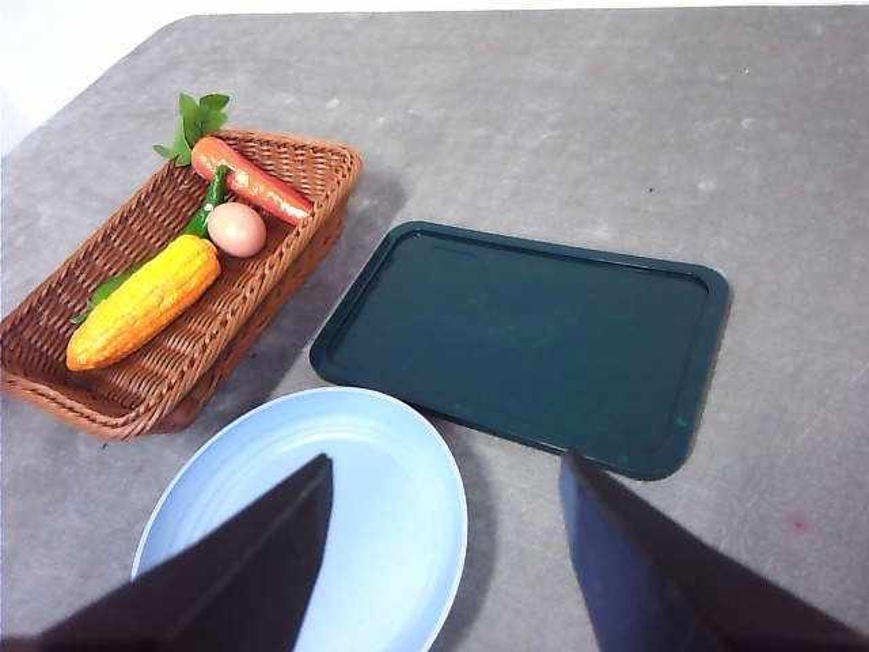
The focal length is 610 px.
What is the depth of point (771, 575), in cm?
30.2
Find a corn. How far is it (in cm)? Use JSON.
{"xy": [177, 277], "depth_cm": 48.2}
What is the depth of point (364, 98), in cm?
67.1
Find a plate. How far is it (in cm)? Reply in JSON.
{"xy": [394, 560], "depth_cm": 35.2}
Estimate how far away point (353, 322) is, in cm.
46.7
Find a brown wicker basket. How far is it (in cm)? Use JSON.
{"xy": [158, 400], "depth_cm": 38.7}
